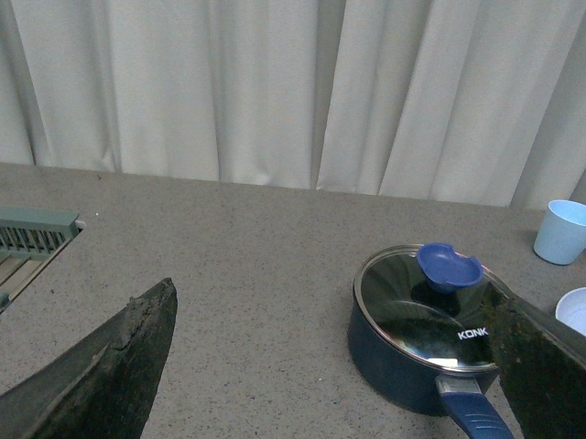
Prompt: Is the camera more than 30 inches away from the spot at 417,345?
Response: No

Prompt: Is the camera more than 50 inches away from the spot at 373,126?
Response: No

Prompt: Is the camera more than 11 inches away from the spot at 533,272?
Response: Yes

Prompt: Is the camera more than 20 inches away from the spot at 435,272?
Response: No

